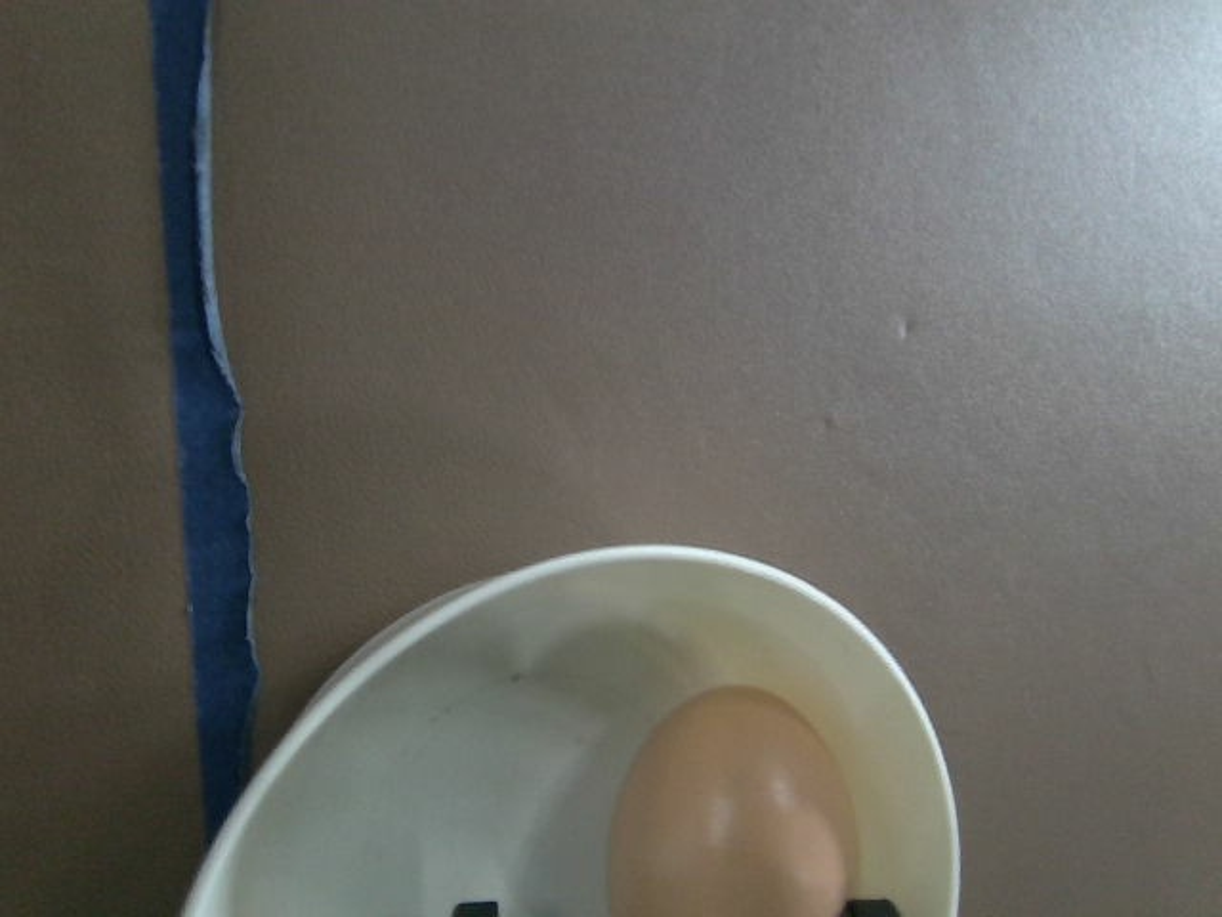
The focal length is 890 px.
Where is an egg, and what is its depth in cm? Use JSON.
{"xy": [732, 826], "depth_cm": 14.3}
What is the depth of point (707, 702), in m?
0.159
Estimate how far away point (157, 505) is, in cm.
13.9
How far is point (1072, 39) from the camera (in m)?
0.211
